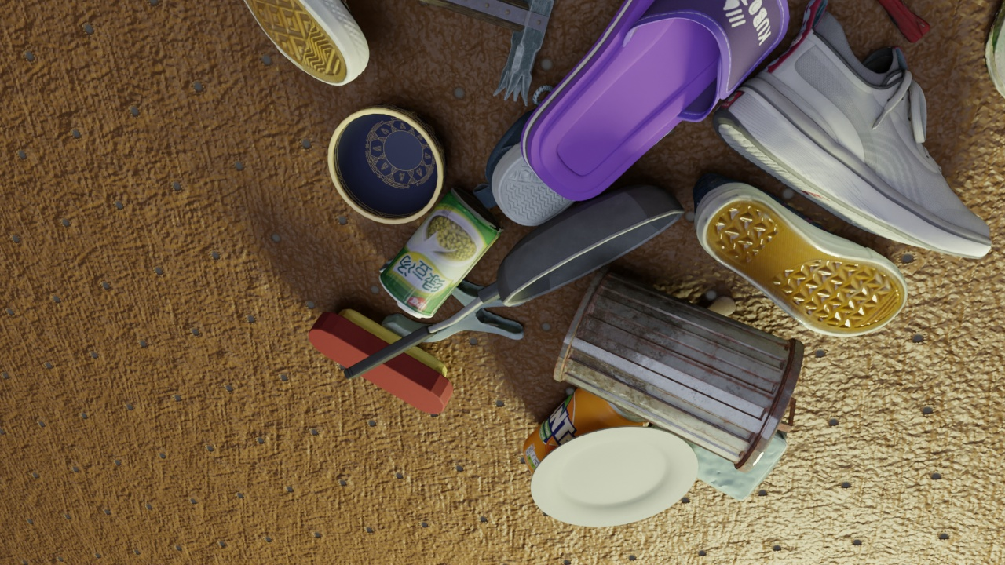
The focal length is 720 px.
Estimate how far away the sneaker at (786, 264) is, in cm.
64.9
